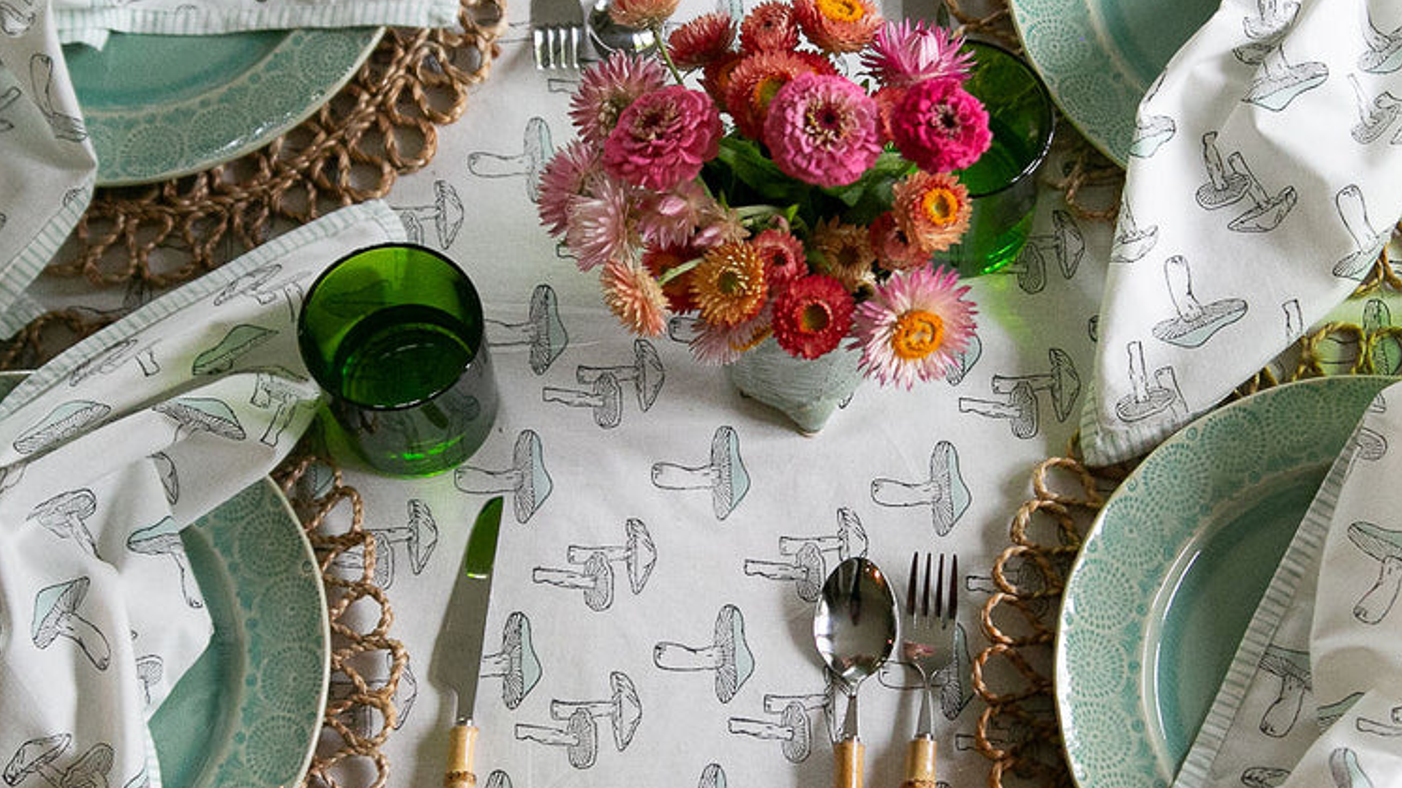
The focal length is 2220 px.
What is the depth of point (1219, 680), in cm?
97.6
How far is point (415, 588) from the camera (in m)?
1.01
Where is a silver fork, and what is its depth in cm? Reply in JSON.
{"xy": [922, 758], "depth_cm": 95.9}
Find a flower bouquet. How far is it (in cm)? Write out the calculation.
Location: (776, 182)
Opposite edges: (573, 121), (960, 235)
Span in pixels = √((960 - 573)² + (235 - 121)²) = 403 px
Real span ≈ 15.5 cm
Distance from the camera = focal length × real span / span in pixels = 2220 × 15.5 / 403 = 85.4 cm
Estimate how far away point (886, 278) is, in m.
0.87
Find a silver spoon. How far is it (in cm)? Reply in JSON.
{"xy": [851, 663], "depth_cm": 99.0}
